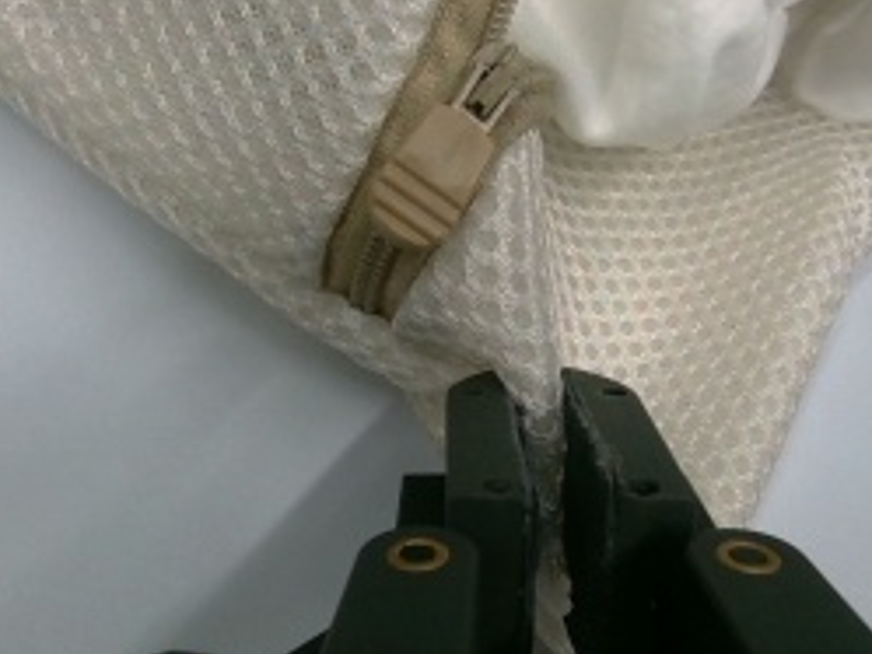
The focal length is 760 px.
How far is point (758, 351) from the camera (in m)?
0.118
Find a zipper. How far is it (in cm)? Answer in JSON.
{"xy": [471, 99], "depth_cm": 8.6}
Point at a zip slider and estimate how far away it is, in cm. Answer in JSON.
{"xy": [428, 176], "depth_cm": 8.6}
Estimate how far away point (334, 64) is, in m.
0.088
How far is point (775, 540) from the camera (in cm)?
7.2
